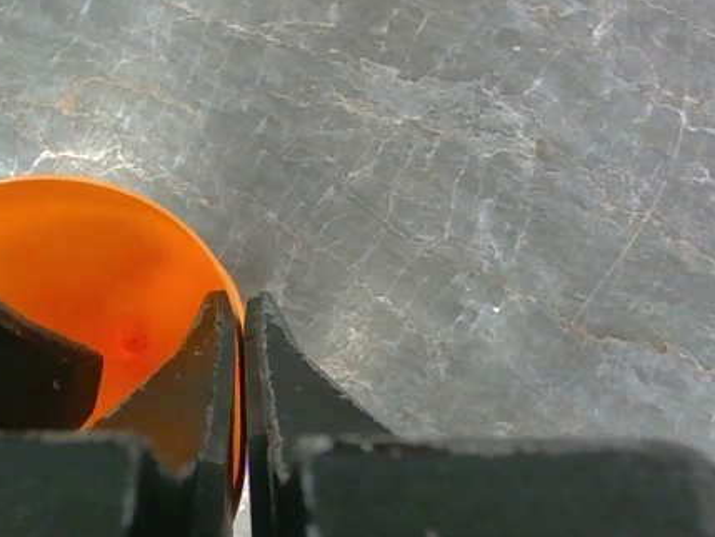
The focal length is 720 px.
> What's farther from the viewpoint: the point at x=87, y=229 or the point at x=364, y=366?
point at x=364, y=366
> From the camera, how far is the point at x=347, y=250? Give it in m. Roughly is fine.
0.36
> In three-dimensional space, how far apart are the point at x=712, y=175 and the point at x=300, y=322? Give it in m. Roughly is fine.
0.21
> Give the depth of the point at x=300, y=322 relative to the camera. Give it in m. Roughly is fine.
0.36
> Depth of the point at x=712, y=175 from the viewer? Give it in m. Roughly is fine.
0.38
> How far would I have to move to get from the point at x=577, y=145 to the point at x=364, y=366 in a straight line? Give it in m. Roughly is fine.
0.15
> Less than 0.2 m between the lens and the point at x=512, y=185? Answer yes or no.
No
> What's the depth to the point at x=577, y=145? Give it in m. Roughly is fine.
0.37
